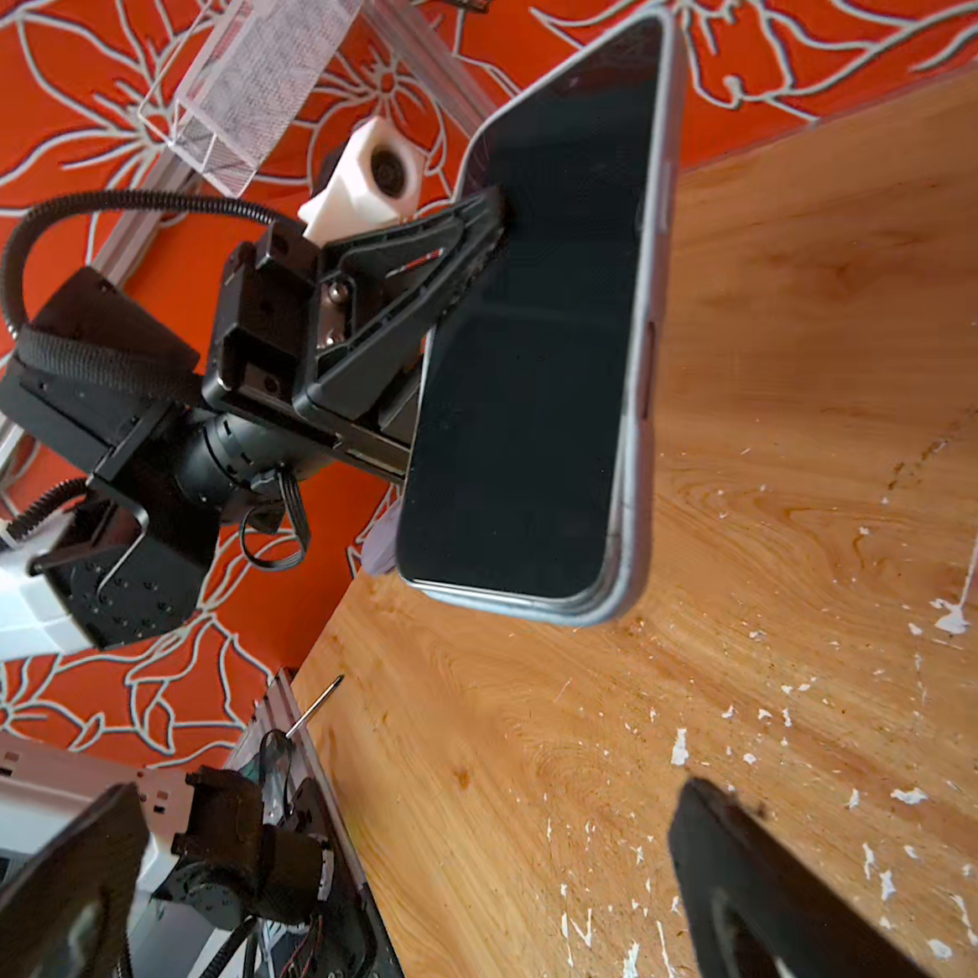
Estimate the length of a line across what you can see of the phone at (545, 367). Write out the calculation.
Physical size ≈ 15.0 cm
Edges: (514, 614), (587, 47)
Size in pixels = √((587 - 514)² + (614 - 47)²) = 572 px
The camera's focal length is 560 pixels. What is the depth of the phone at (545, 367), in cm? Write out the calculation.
Depth = focal length · physical size / size in pixels = 560 · 15.0 / 572 = 14.7 cm
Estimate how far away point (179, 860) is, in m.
0.403
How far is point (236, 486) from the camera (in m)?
0.256
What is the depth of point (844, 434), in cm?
33.8
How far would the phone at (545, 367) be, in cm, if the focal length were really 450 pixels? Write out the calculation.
Depth = focal length · physical size / size in pixels = 450 · 15.0 / 572 = 11.8 cm
